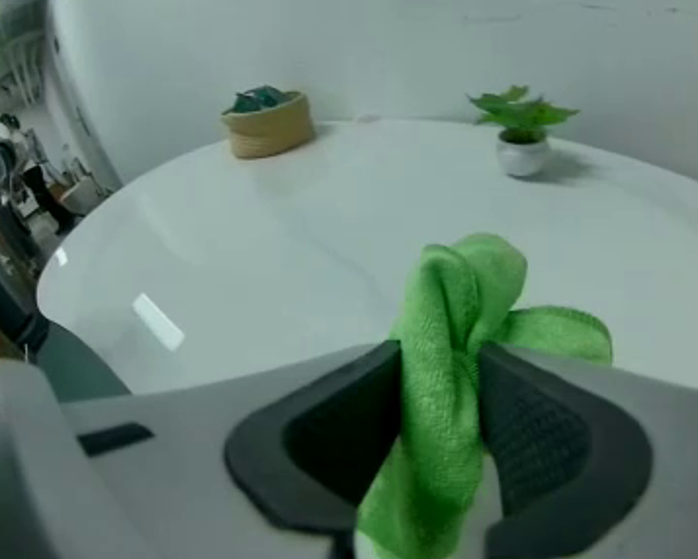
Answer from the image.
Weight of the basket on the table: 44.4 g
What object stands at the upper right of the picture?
A small potted plant
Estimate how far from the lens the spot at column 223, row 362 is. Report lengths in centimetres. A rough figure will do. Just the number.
24
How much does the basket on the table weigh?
44.4 g
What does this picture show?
A gripper holds a green cloth in front of a round white table that has a woven basket and a potted plant on it.
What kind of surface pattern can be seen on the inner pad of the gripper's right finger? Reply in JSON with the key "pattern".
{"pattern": "textured grid"}
